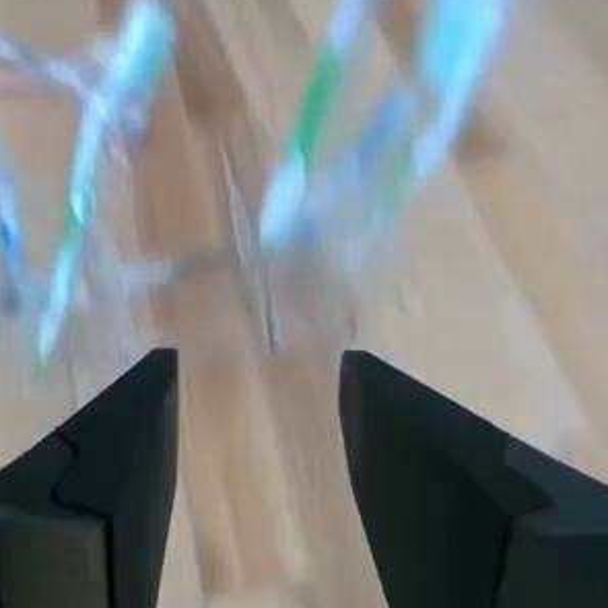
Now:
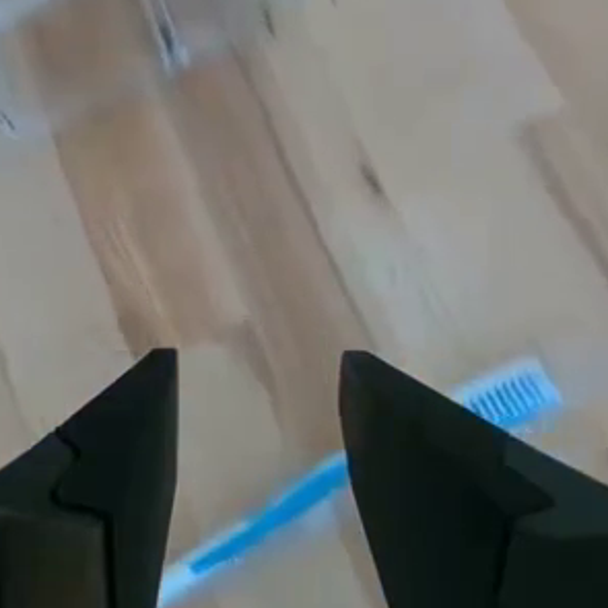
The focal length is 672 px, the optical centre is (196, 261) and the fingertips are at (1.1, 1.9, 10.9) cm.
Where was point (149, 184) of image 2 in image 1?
[237, 434]
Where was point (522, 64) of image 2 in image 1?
[559, 392]
